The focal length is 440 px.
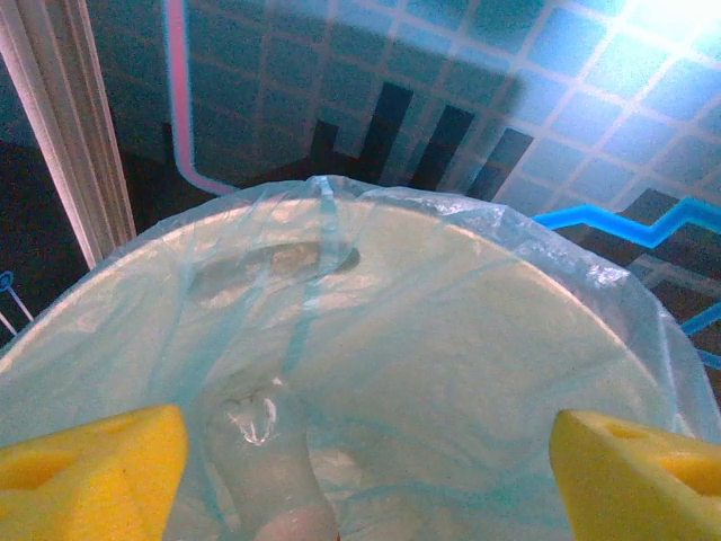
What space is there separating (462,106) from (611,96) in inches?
3.43

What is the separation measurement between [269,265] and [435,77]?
0.16 meters

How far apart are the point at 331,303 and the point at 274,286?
44 mm

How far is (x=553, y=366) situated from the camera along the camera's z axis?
212mm

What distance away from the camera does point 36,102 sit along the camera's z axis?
0.986ft

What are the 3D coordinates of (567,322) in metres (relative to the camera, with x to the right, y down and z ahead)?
(0.096, 0.025, 0.203)

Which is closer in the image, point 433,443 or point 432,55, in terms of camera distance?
point 432,55

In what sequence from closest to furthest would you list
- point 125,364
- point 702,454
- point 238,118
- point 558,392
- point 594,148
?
point 702,454 < point 125,364 < point 558,392 < point 594,148 < point 238,118

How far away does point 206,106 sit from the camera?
0.32 m

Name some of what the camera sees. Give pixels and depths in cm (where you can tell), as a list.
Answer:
- bin (513, 231): 20.9 cm
- clear bottle (265, 457)
- pale blue-green bag (451, 372): 25.5 cm

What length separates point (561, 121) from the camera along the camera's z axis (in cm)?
27.7

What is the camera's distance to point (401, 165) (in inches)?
12.93

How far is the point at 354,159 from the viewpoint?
33.4 cm

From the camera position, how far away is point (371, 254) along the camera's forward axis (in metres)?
0.22

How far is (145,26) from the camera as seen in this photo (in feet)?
0.93

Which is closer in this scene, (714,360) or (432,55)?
(432,55)

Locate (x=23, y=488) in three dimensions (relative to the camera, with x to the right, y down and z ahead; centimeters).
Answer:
(-5.2, 3.4, 6.7)

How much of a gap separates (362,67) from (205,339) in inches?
7.52
